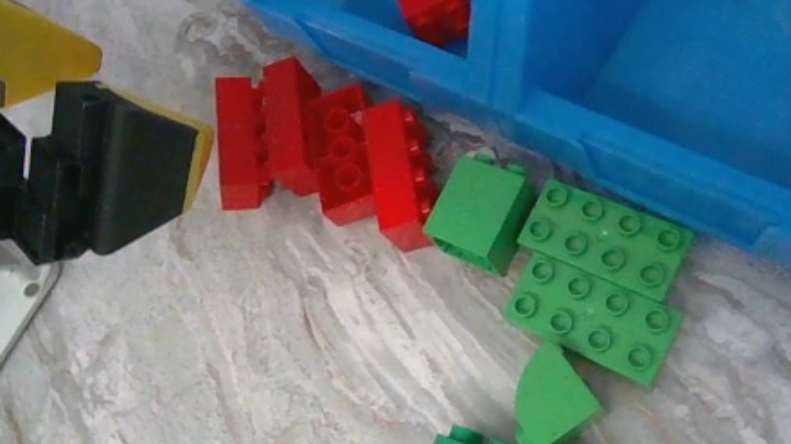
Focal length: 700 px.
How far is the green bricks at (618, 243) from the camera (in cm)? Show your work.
True size ≈ 6.3 cm
Endpoints: (533, 209), (680, 268)
Apparent size = √((680 − 533)² + (268 − 209)²) = 158 px
Depth = focal length × true size ÷ apparent size = 700 × 6.3 ÷ 158 = 27.9 cm
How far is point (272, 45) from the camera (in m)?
0.409
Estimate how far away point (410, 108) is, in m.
0.360
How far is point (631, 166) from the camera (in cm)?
26.0
